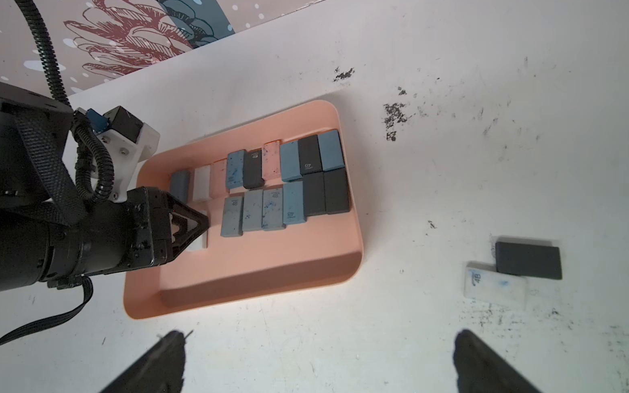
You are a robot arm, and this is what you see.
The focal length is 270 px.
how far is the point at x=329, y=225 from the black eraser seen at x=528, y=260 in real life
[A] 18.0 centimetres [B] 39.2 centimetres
[A]
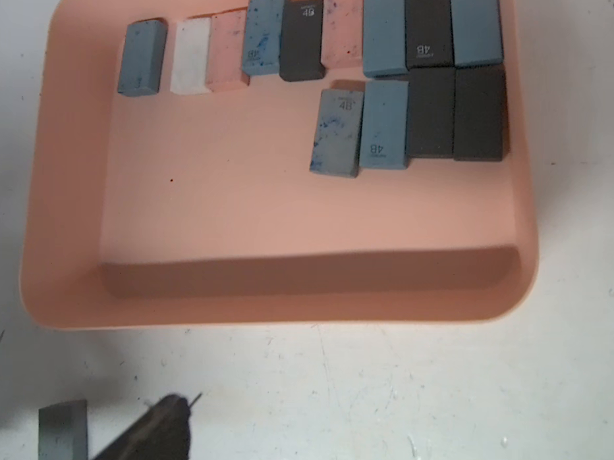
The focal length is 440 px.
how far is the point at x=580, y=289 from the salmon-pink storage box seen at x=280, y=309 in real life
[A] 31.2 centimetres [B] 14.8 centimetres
[B]
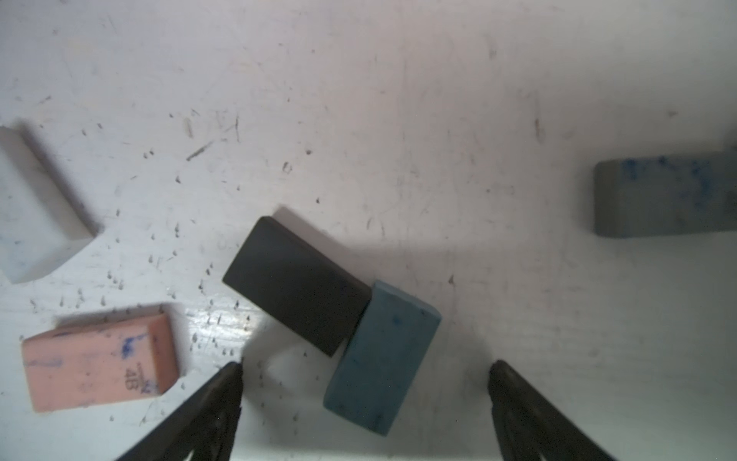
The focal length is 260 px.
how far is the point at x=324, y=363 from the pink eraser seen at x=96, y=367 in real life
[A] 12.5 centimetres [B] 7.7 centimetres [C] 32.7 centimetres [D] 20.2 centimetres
[B]
